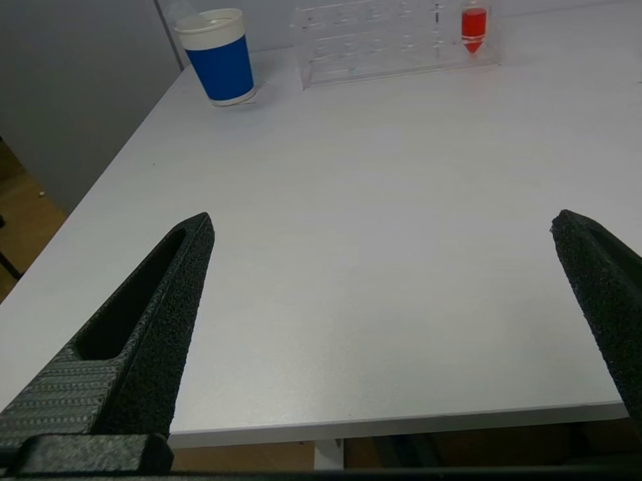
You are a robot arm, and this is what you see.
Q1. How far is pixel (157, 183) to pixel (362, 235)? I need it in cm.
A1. Approx. 22.6 cm

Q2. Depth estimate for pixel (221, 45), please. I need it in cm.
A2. Approx. 49.6 cm

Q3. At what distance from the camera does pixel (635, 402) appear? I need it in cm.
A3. Approx. 8.0 cm

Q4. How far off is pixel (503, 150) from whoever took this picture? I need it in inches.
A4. Approx. 14.5 in

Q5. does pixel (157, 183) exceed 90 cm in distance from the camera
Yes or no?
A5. No

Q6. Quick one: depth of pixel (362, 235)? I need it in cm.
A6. Approx. 32.3 cm

